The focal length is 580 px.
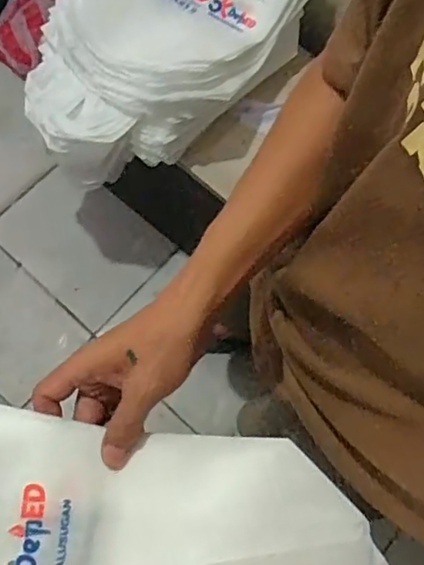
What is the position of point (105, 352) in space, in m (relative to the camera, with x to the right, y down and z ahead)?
(-0.073, 0.046, 0.391)

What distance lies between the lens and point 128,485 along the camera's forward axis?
400 mm

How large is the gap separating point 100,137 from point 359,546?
710 mm

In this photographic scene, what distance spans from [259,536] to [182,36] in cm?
82.6

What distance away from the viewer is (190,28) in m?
0.972

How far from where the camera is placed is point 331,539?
0.396 m

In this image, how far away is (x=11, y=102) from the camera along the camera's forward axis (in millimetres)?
1530

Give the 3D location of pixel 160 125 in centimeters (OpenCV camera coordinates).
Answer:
(-9.1, -27.1, 96.7)

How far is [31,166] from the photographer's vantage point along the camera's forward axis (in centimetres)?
143.0

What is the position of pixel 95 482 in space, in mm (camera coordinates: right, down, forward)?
(-81, 135, 399)

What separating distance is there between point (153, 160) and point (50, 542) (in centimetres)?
76.1

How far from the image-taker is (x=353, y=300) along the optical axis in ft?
1.220

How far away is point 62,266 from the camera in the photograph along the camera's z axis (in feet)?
4.603

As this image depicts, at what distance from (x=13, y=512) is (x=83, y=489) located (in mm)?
47

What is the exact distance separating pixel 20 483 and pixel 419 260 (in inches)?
11.35

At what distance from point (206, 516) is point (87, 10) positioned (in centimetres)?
84.8

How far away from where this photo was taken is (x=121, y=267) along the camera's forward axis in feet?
4.650

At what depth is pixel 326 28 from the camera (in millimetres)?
1076
